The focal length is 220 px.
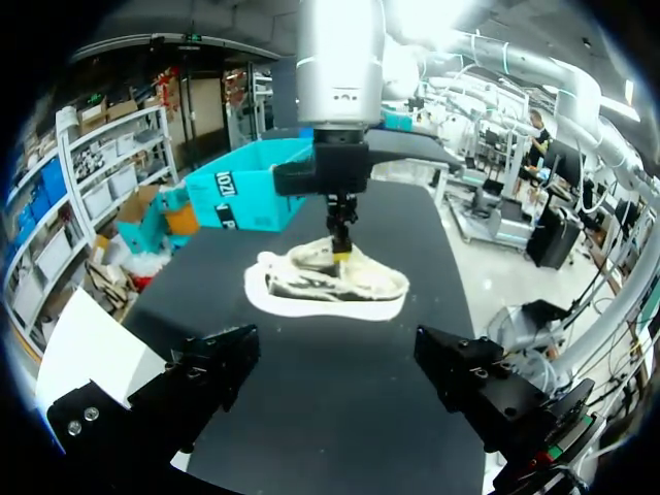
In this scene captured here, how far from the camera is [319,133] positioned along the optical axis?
21.6cm

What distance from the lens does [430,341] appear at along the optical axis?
0.287 ft

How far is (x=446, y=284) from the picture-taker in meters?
0.383

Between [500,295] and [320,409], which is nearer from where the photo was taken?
[320,409]

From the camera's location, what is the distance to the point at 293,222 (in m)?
0.554

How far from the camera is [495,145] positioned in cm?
246.1

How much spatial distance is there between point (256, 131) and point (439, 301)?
380.1 centimetres

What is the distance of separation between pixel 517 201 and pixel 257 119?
377.2cm

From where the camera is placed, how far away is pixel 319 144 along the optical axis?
0.215m

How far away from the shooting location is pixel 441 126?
12.942 feet

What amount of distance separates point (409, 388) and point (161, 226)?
188.8 cm

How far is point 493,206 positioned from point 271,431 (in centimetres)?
253.8

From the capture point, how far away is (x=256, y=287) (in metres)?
0.327

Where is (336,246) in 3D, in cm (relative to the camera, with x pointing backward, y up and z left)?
(-29.3, 0.9, -0.1)

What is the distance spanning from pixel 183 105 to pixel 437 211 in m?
2.599

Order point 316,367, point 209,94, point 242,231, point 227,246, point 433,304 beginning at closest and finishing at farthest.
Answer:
point 316,367 → point 433,304 → point 227,246 → point 242,231 → point 209,94

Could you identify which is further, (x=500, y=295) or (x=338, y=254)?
(x=500, y=295)

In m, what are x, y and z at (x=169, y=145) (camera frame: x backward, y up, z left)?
(-1.536, 1.104, 1.708)

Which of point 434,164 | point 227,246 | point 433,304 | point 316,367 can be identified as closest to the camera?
point 316,367

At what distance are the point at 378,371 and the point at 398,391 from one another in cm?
4.0

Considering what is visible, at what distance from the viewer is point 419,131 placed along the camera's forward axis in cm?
228.1

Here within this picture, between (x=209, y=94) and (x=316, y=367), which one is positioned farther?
(x=209, y=94)

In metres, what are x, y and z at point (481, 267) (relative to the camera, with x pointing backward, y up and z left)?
(-1.463, -0.111, -1.154)
